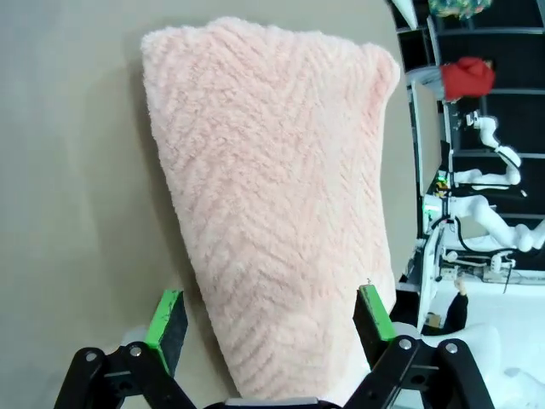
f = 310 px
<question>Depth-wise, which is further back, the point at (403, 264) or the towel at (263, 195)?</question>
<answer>the point at (403, 264)</answer>
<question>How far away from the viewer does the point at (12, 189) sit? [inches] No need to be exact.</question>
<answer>4 inches</answer>
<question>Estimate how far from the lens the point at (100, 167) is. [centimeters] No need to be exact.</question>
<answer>12 centimeters</answer>
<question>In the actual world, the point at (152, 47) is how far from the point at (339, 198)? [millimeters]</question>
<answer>131 millimeters</answer>
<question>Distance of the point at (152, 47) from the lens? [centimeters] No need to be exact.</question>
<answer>11 centimeters</answer>
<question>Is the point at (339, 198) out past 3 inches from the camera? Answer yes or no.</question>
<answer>yes</answer>
